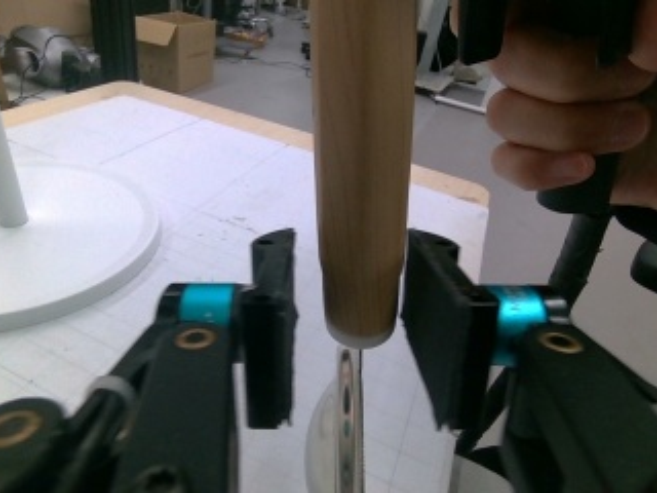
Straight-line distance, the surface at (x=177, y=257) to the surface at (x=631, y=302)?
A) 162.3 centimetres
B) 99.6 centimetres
A)
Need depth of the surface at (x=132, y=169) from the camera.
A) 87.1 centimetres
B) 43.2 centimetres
B)
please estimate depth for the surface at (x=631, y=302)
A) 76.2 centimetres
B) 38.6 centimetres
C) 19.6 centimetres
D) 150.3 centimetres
D)
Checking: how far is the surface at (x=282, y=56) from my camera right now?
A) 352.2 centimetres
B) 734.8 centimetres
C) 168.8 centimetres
A)
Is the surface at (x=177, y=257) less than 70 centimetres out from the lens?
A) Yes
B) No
A)
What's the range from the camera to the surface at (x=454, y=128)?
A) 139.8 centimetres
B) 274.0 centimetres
B)
